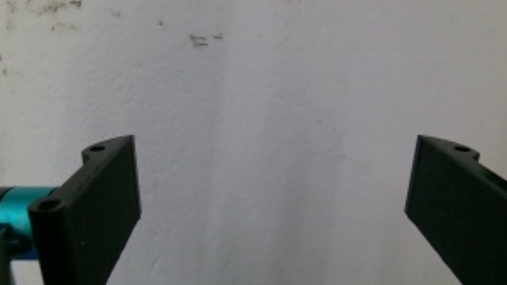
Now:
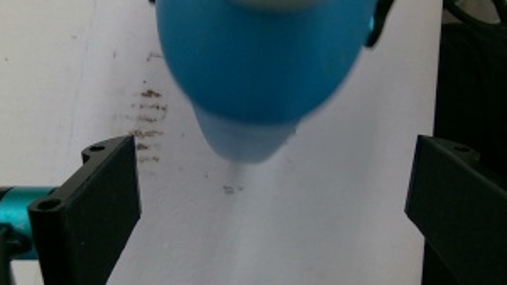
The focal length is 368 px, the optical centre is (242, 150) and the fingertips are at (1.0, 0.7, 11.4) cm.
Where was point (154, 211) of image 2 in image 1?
[84, 86]
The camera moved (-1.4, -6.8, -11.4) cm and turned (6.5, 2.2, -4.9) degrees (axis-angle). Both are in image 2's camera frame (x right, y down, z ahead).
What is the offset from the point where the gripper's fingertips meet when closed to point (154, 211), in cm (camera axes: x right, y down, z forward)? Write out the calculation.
Match in image 1: (84, 86)
Lens distortion: small
Corrected for the turn = (84, 86) rotated by (-6.5, -2.2, 4.9) degrees = (74, 114)
Shift in y = 114 - 211 = -97 px
Pixels from centre = 114 - 150 = -36 px
Depth = (focal length * move down - pixels from centre * move ahead) / shift = (368 * (-6.8) - (-36) * (-11.4)) / (-97) = (-2502.4 - 410.4) / (-97) = -2912.8 / (-97) = 30.0 cm
Right of the camera = (x - centre x) * depth / focal length = (154 - 242) * 30.0 / 368 = -7.2 cm
Down from the camera = (y - centre y) * depth / focal length = (211 - 150) * 30.0 / 368 = 5.0 cm
From the fingertips = (right, down, depth) - fingertips = (-7.2, 5.0, 30.0) - (1.0, 0.7, 11.4) = (-8.2, 4.3, 18.6) cm
Would the fingertips close on that exact spot? no
